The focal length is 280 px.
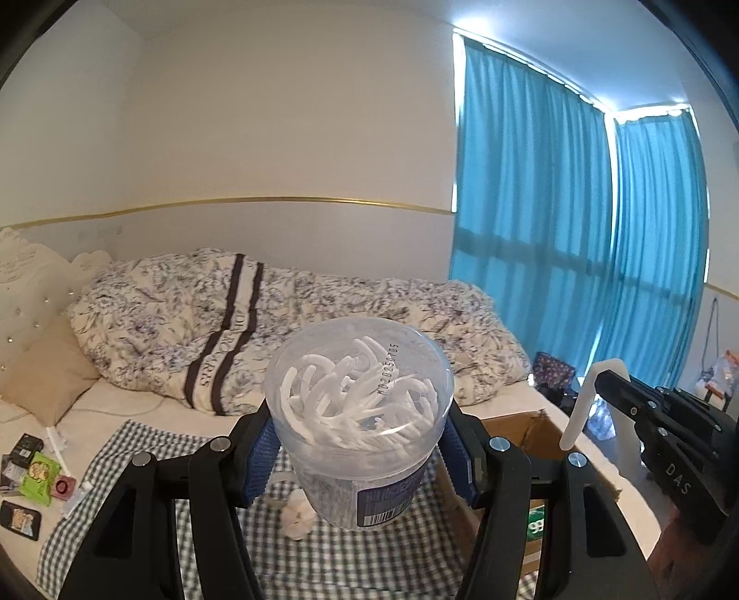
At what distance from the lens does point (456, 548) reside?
0.336 meters

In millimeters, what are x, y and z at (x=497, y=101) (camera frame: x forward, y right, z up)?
(1223, 857, 1326)

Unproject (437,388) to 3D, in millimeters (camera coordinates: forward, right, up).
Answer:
(90, 26, -24)

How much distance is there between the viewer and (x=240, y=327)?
0.909m

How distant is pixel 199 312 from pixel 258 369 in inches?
13.21

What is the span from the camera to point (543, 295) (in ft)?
5.545

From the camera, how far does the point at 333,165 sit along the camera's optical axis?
1261 mm

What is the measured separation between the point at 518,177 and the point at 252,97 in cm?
159.4

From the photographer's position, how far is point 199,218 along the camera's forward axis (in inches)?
48.82

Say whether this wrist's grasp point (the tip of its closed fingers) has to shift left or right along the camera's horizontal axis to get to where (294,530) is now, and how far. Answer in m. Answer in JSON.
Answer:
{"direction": "left", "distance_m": 0.103}

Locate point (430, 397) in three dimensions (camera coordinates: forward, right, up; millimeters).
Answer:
(88, 23, -26)

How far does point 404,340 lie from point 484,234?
1653 mm

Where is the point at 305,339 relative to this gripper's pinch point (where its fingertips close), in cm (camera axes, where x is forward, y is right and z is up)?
(-3.1, -1.9, 2.7)

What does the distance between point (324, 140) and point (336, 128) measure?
8.8 centimetres

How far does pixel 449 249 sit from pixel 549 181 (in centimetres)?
93.8

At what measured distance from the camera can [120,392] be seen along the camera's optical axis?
2.105 feet

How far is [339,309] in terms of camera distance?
3.324 ft

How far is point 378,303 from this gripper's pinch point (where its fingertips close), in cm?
89.4

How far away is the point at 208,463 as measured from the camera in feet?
0.215

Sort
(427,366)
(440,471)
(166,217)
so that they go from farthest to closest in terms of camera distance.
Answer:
(166,217) > (440,471) > (427,366)

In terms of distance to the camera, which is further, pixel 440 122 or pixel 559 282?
pixel 559 282

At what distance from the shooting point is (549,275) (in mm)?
1639

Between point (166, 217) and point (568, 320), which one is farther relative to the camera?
point (568, 320)

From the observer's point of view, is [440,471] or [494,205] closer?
[440,471]

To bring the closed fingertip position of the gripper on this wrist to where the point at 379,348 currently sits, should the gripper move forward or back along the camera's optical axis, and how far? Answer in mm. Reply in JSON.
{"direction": "back", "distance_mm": 34}

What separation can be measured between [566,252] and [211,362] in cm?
218.2

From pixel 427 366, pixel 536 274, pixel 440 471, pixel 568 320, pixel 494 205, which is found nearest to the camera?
pixel 427 366
